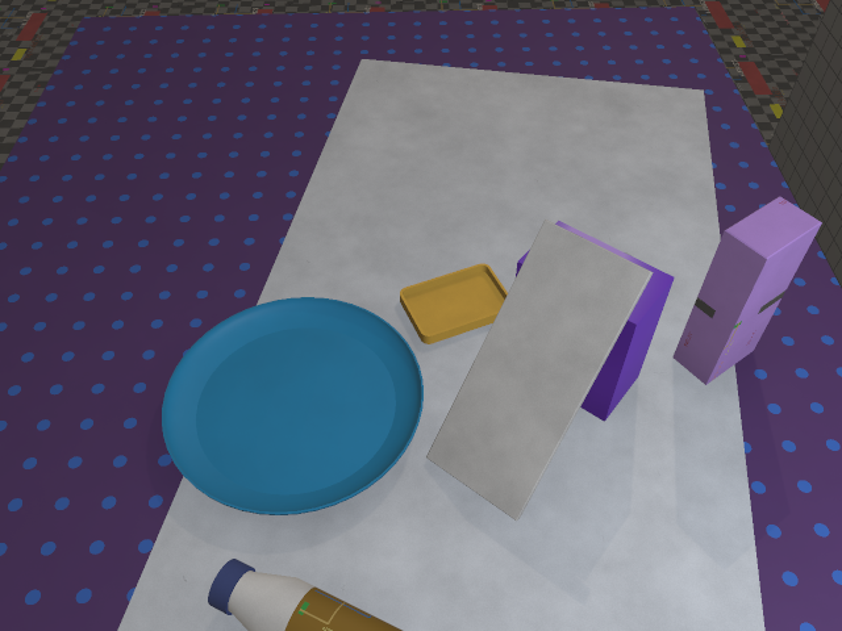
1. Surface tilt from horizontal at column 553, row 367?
roughly 47 deg
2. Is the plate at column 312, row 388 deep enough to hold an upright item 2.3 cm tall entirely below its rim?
no
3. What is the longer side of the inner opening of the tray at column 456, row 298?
roughly 7.9 cm
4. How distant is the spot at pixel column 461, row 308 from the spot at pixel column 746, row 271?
roughly 22.7 cm
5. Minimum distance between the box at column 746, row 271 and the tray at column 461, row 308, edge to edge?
roughly 13.1 cm
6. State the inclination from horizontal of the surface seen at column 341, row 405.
roughly 0 deg
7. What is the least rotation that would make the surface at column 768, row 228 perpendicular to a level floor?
roughly 90 deg
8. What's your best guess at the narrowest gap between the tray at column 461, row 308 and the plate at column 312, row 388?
roughly 1.9 cm
